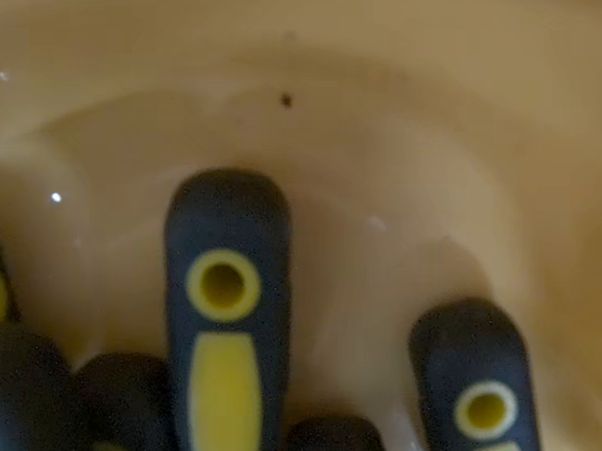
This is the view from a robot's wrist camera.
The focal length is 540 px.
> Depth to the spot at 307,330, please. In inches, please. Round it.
~3 in.
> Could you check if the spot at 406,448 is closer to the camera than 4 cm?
Nope.
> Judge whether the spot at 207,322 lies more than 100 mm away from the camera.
Nope.
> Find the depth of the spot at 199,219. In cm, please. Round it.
~7 cm.
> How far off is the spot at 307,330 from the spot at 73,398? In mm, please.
~32 mm.
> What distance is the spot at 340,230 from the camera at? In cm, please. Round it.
~8 cm.
